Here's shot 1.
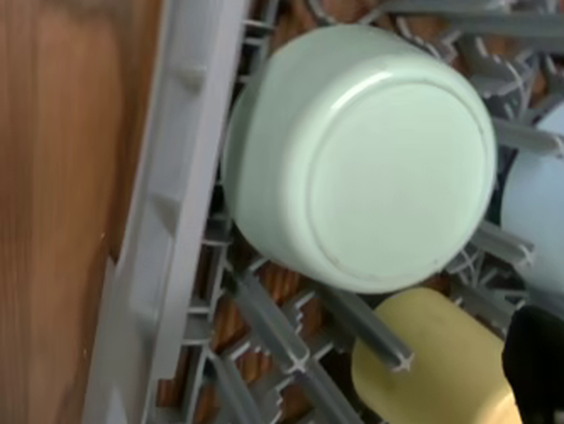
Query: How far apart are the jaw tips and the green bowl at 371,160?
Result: 12.5 cm
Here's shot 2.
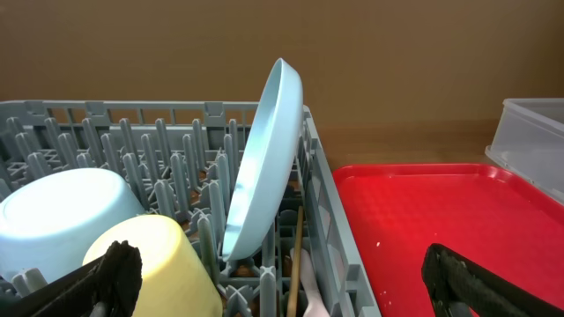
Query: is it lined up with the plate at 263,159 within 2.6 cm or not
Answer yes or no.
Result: yes
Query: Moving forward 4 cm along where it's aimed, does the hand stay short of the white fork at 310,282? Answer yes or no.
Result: yes
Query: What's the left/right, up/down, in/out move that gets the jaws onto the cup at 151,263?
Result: left 7.2 cm, then down 4.9 cm, then forward 4.5 cm
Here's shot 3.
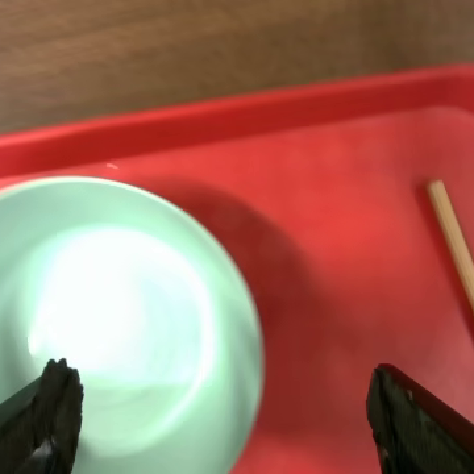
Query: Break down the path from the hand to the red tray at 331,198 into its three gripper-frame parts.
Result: right 4.7 cm, then up 0.5 cm, then forward 10.7 cm
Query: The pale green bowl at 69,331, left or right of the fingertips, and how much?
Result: left 6.5 cm
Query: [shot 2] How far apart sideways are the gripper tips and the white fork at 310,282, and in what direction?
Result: right 2.5 cm
